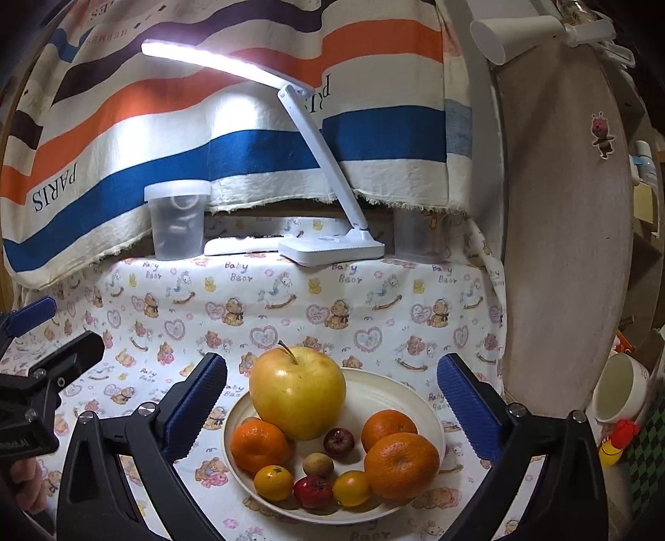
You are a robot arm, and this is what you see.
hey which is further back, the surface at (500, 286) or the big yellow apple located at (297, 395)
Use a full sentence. As for the surface at (500, 286) and the big yellow apple located at (297, 395), the farther away is the surface at (500, 286).
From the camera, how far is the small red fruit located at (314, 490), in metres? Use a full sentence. The depth of the small red fruit located at (314, 490) is 0.131 meters.
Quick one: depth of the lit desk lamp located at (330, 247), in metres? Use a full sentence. The camera depth at the lit desk lamp located at (330, 247) is 0.300 meters.
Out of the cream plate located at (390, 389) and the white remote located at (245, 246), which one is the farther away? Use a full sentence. Of the pair the cream plate located at (390, 389) and the white remote located at (245, 246), the one farther out is the white remote.
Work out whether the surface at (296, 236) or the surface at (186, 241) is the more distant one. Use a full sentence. Between the surface at (186, 241) and the surface at (296, 236), the one that lies farther from the camera is the surface at (296, 236).
